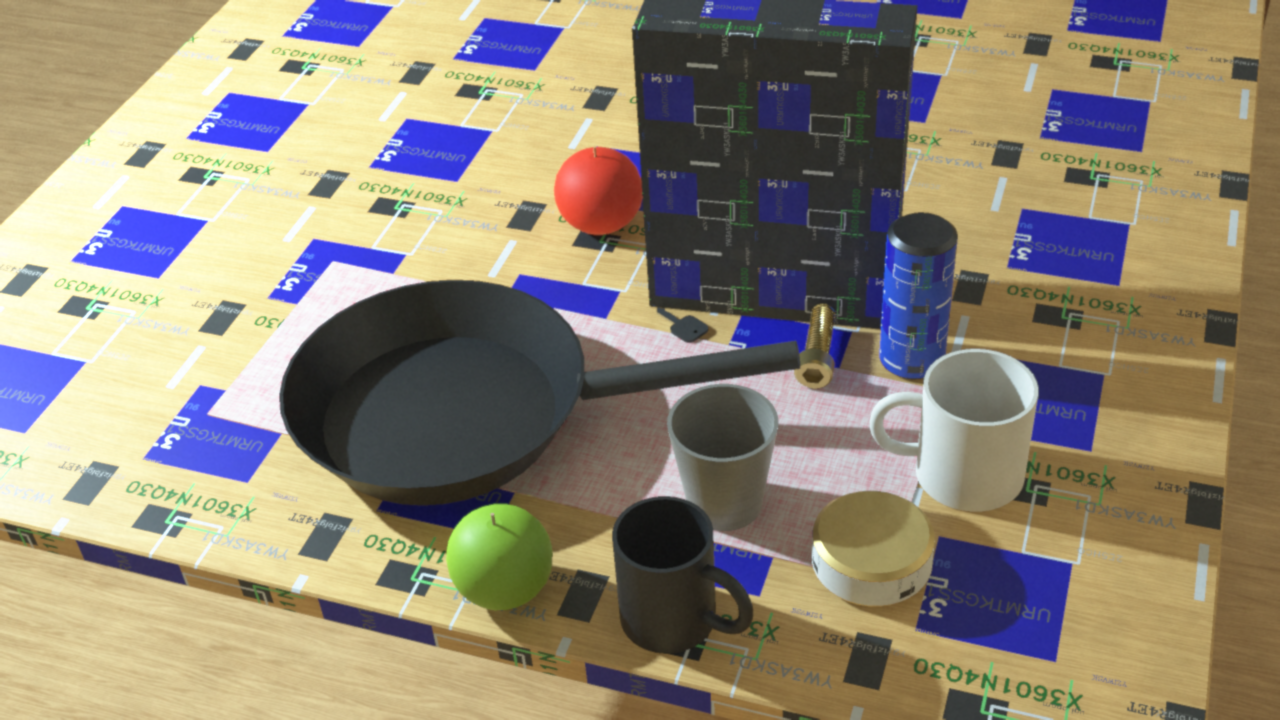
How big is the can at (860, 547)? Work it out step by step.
Real span ≈ 8.2 cm
Edge pixels: (812, 543), (932, 553)
Span in pixels = √((932 - 812)² + (553 - 543)²) = 120 px
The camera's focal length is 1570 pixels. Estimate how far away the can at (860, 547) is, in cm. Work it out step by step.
Depth = focal length · real span / span in pixels = 1570 · 8.2 / 120 = 107.3 cm
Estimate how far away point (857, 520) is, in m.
1.109
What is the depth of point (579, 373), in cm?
122.7
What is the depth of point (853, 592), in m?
1.086
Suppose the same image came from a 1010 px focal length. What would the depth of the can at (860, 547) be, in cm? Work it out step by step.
Depth = focal length · real span / span in pixels = 1010 · 8.2 / 120 = 69.0 cm
